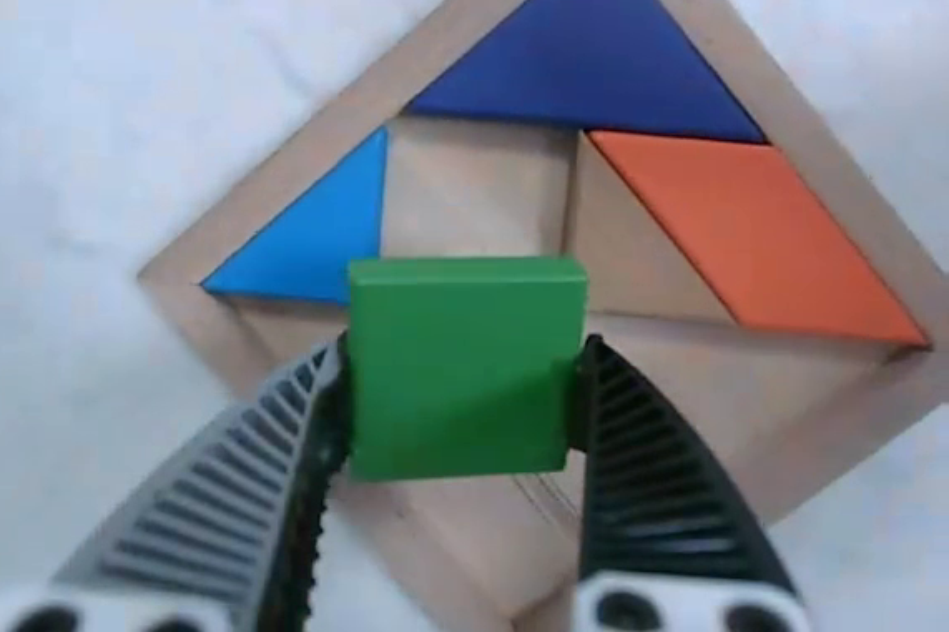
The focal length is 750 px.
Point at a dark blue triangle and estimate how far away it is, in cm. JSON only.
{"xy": [594, 49], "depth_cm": 13.9}
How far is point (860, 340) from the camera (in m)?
0.14
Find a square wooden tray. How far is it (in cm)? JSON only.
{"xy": [260, 202], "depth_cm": 15.0}
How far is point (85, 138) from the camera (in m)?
0.16
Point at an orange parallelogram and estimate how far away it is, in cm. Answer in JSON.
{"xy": [750, 233], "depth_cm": 14.2}
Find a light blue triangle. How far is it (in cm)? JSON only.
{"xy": [318, 233], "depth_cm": 14.9}
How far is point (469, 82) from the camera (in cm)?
14.2
